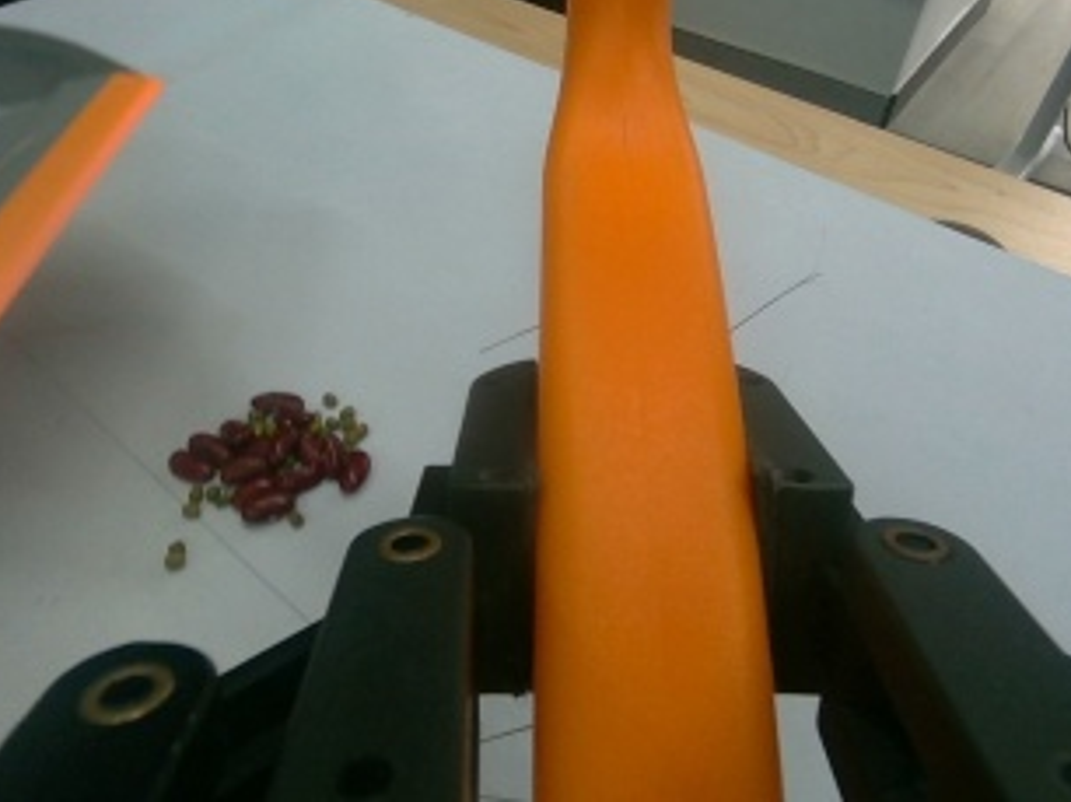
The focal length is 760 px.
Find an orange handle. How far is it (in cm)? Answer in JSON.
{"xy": [656, 716], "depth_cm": 6.8}
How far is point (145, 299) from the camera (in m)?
0.298
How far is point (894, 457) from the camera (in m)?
0.255
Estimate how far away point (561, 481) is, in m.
0.082
